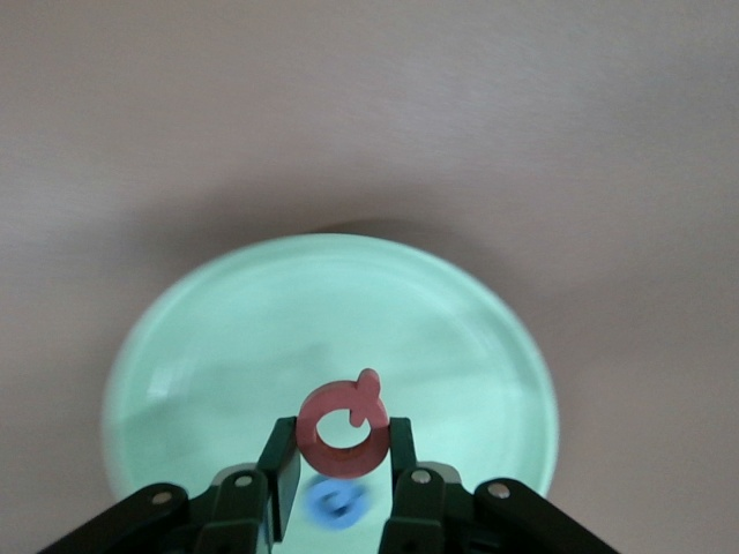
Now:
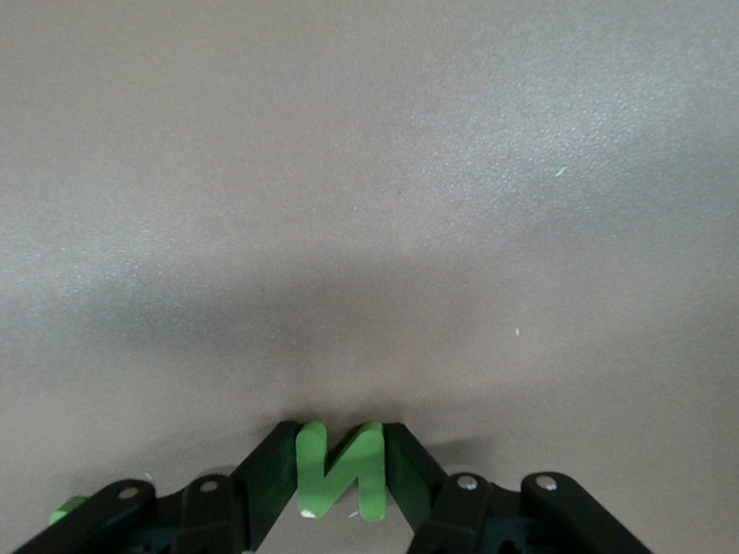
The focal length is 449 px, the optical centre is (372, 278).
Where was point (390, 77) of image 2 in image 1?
out of view
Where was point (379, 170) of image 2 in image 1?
out of view
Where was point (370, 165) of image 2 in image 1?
out of view
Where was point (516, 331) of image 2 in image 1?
out of view
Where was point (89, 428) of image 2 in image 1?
out of view
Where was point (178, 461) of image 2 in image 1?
out of view
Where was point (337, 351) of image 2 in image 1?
out of view
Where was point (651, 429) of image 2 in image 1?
[56, 492]
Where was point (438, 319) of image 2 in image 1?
out of view
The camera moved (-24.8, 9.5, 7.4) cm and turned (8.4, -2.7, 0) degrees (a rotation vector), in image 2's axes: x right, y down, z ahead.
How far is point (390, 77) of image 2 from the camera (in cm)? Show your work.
In image 1: out of view, so can't triangulate
Depth ~ 14.1 cm
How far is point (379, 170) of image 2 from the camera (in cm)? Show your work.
In image 1: out of view, so can't triangulate
Depth ~ 14.3 cm
